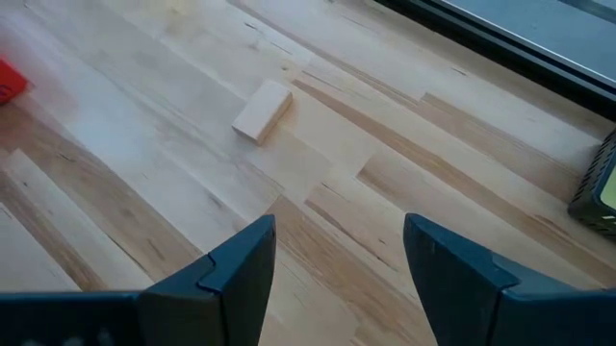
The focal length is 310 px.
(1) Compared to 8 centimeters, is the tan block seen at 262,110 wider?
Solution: No
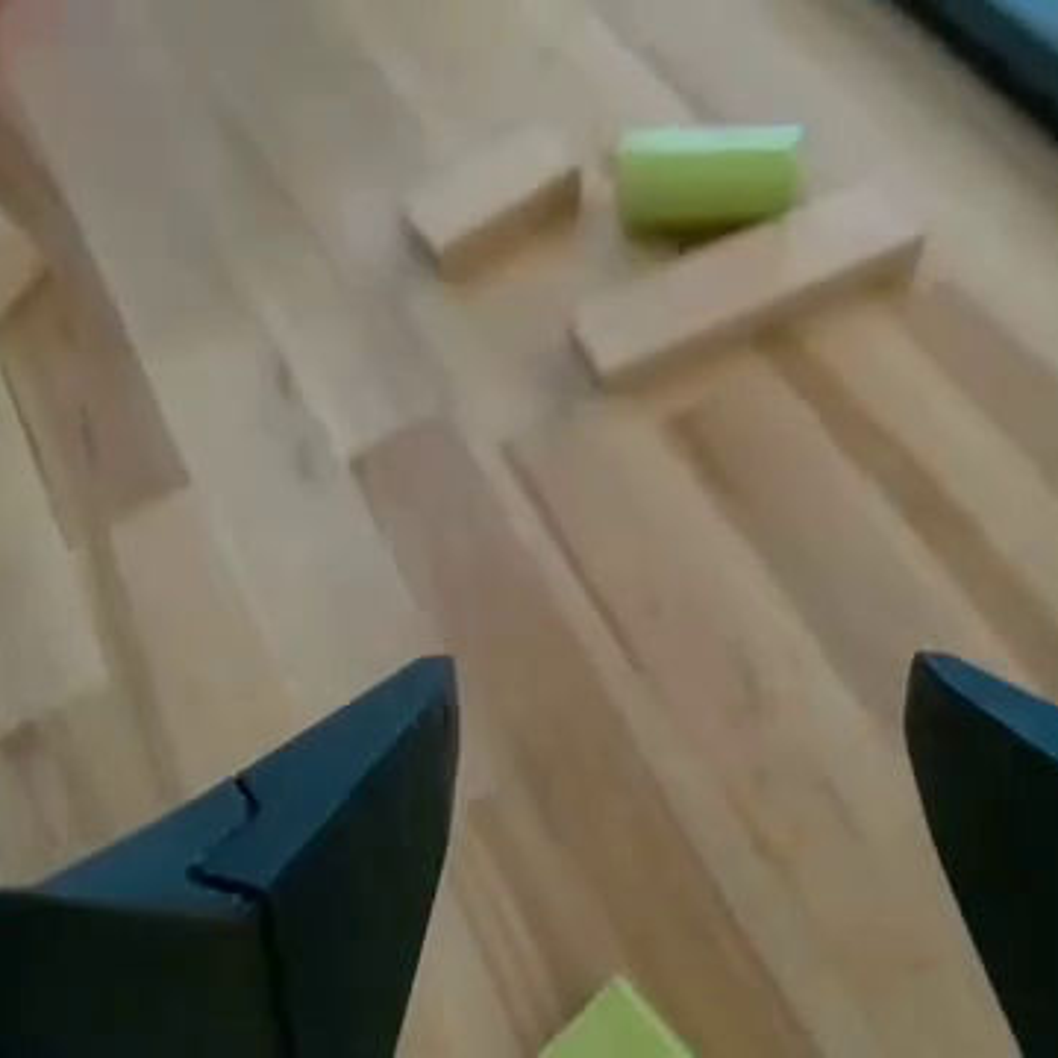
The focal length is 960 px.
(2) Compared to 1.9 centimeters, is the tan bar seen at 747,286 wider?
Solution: Yes
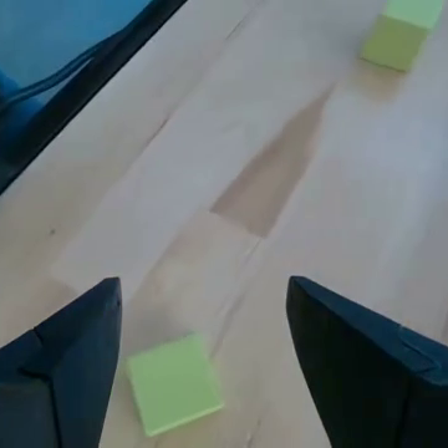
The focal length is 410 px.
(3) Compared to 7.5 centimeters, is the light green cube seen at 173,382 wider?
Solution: No
